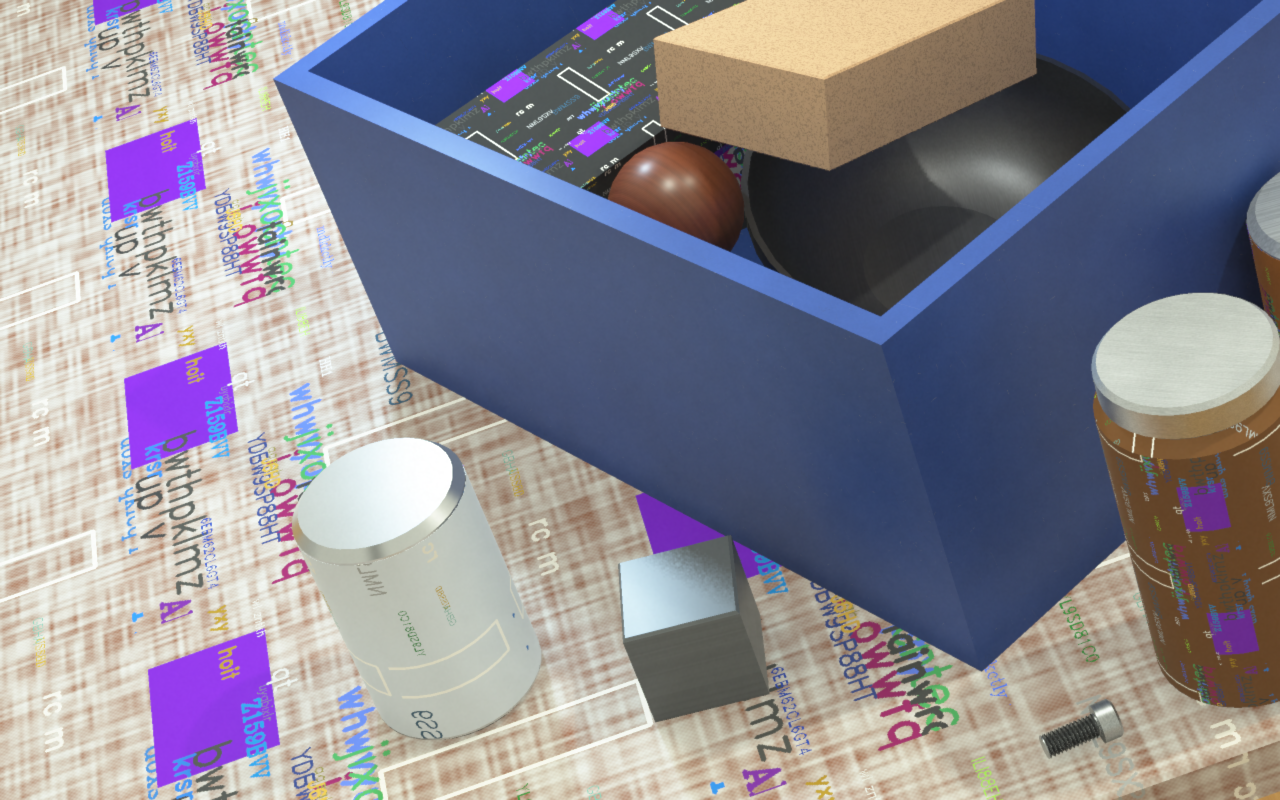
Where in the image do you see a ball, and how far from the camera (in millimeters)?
(683,191), 1292 millimeters

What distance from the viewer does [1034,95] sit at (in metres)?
1.395

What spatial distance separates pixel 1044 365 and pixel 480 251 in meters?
0.280

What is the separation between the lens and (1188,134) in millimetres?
1171

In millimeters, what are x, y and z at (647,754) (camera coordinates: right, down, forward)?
(3, 143, 1215)

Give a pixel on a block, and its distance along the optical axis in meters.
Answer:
(692,629), 1.196 meters

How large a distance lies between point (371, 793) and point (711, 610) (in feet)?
0.548

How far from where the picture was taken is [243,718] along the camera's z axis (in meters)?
1.304

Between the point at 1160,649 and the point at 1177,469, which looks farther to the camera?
the point at 1160,649

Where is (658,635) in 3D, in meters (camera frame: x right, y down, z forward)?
(0.007, 0.094, 1.197)

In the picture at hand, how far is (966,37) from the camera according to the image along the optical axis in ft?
4.243

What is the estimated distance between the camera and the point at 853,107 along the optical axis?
1250 millimetres

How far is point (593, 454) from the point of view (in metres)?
1.360

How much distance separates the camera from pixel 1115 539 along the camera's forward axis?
122.5 cm

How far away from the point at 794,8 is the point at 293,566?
34.0 cm

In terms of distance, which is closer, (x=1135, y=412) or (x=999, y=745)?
(x=1135, y=412)

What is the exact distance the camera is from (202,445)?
146.9 cm

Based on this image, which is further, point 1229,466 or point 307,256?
point 307,256

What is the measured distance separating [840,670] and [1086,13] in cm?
35.3
